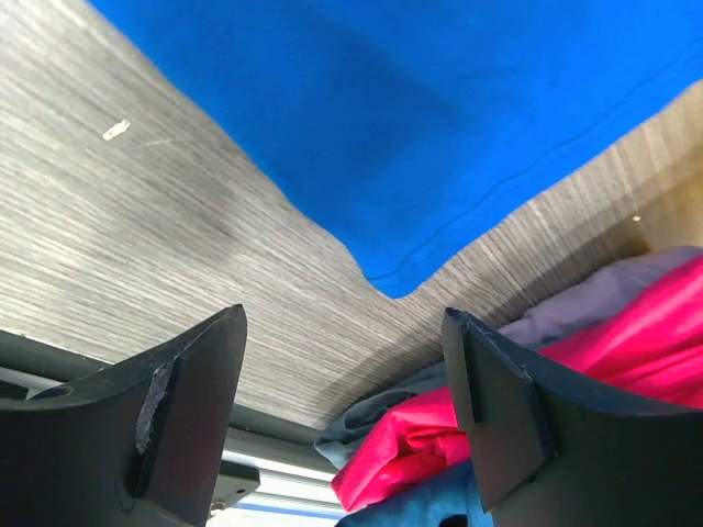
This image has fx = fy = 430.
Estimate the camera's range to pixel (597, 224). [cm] 21.4 cm
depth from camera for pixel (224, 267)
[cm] 16.9 cm
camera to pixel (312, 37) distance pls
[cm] 12.1 cm
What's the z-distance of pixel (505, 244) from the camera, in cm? 20.6 cm
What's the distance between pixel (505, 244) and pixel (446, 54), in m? 0.101 m
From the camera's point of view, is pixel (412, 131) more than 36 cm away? no
